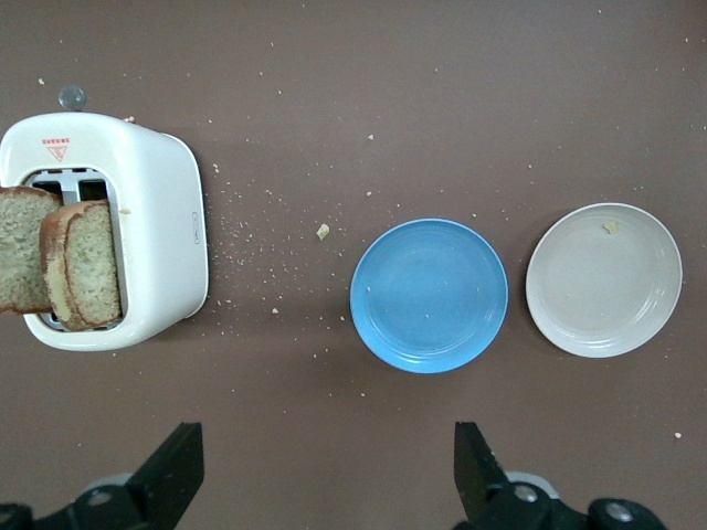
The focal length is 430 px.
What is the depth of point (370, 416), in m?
0.58
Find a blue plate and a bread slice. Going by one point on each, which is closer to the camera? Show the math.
Blue plate: pixel (428, 286), depth ≈ 55.2 cm
Bread slice: pixel (25, 204), depth ≈ 35.8 cm
Depths: 35.8 < 55.2
Closer: bread slice
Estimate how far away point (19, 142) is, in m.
0.38
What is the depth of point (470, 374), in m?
0.57
